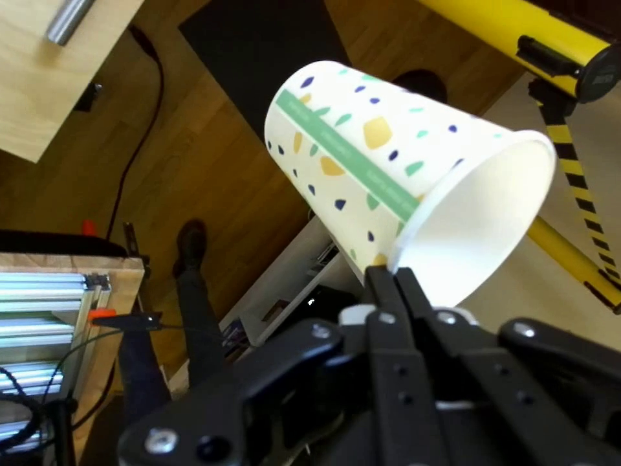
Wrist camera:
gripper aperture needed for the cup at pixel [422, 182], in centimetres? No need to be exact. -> 7 cm
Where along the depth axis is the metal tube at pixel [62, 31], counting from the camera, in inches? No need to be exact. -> Close to 20 in.
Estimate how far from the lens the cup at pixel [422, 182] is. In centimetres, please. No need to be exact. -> About 15 cm from the camera.
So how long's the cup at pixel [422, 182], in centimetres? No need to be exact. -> 13 cm, roughly.
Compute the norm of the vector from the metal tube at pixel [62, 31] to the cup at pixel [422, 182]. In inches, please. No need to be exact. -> I'd say 20 in.
